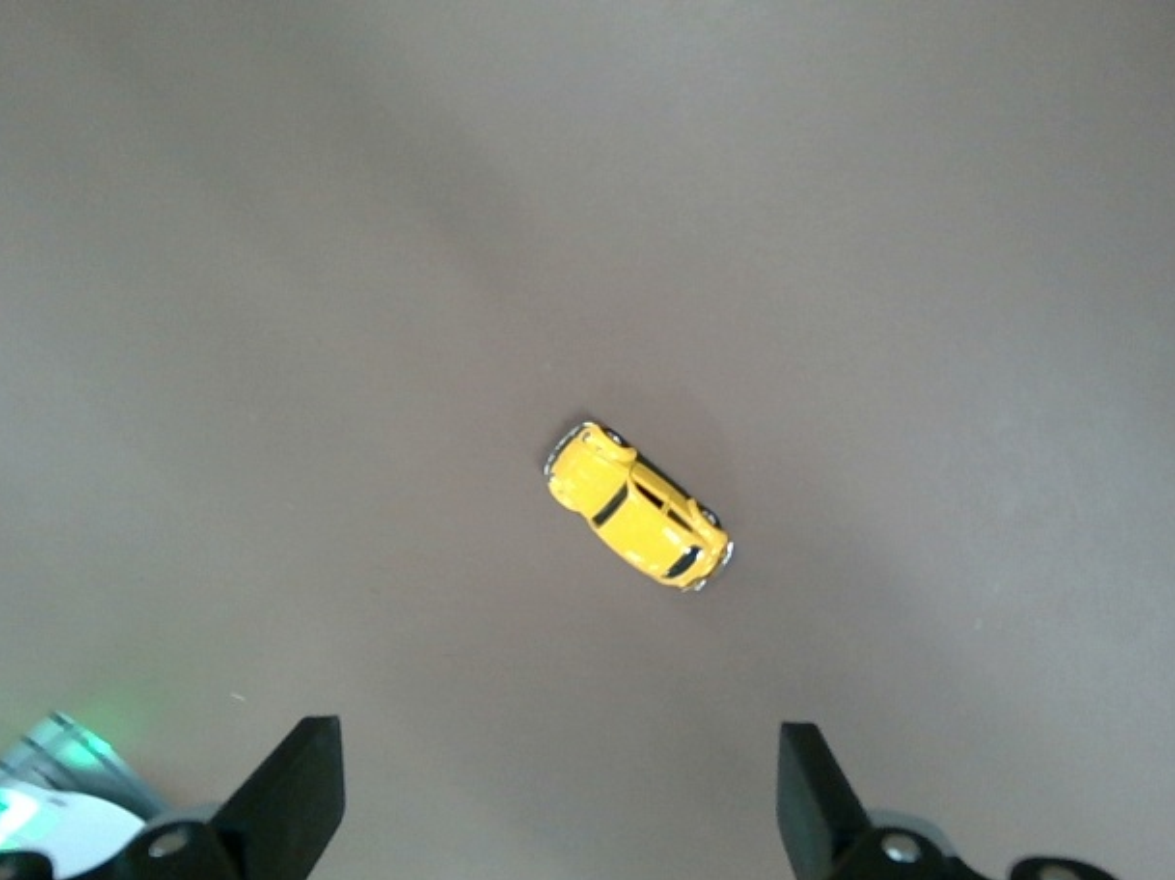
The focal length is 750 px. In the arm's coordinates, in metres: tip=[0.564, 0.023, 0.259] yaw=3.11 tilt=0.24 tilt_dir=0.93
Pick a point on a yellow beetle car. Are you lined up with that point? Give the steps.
Yellow beetle car: at (643, 516)
Where the gripper would land: (656, 430)
Gap right in the picture ~ -0.004 m
Gap up in the picture ~ -0.037 m
Picture right, in the arm's axes = (cos(yaw), sin(yaw)) = (cos(3.11), sin(3.11)) = (-1.000, 0.032)
Picture up, in the arm's axes = (-sin(yaw), cos(yaw)) = (-0.032, -1.000)
Move = gap right * picture right + gap up * picture up = -0.004 * (-1.000, 0.032) + (-0.037) * (-0.032, -1.000) = (0.005, 0.037) m
New position = tip + move = (0.564, 0.023) + (0.005, 0.037) = (0.569, 0.060) m
Length of the move = sqrt(0.005**2 + 0.037**2) = 0.037 m
Lined up (within 0.02 m)? 0.037 >= 0.02, so no
